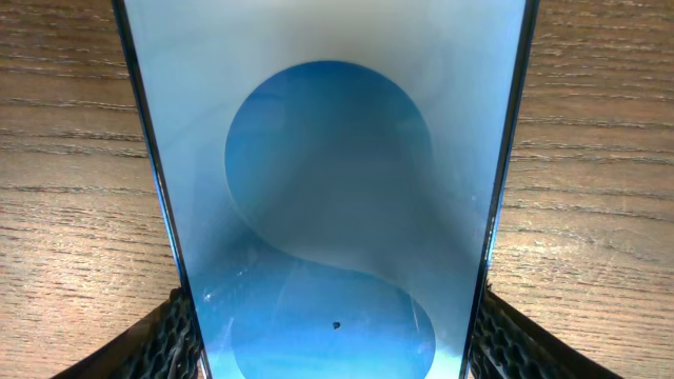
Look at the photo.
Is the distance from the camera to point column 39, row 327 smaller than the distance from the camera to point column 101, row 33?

no

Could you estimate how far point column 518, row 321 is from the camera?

roughly 7.7 centimeters

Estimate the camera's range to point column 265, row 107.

roughly 6.4 centimeters

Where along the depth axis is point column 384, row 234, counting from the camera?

roughly 7.4 centimeters

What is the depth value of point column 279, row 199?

roughly 7.1 centimeters

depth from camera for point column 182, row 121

roughly 6.4 centimeters

